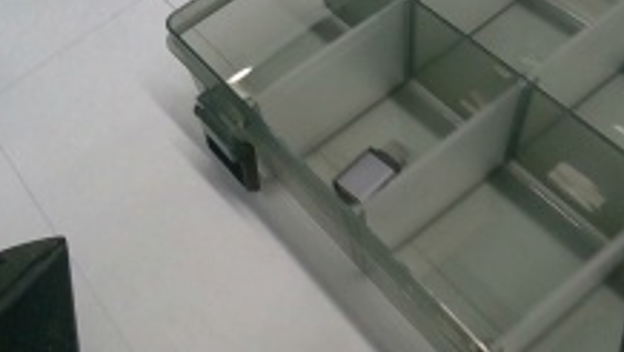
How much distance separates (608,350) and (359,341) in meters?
0.071

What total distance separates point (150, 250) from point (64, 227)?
3.6cm

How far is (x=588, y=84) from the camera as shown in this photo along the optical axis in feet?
0.696

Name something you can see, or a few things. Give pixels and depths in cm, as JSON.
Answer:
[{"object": "latch", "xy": [233, 153], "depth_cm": 19.8}]

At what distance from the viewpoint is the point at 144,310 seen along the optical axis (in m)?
0.203

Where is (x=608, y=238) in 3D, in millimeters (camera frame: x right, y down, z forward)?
(90, 19, 191)

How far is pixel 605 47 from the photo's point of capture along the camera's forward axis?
19.9 cm

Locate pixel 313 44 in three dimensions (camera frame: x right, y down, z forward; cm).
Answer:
(0.0, -5.1, 25.0)

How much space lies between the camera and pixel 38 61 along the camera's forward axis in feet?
0.882

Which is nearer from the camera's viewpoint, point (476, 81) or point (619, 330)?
point (619, 330)

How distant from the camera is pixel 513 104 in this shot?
7.12 inches

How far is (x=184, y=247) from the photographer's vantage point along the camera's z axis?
0.697ft

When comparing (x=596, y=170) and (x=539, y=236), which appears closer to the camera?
(x=596, y=170)

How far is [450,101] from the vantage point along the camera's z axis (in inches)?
8.65

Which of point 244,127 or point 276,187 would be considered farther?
point 276,187

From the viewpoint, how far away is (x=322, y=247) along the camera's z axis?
0.674 feet

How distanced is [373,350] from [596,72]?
0.383ft

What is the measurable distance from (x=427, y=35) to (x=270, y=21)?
0.063 metres
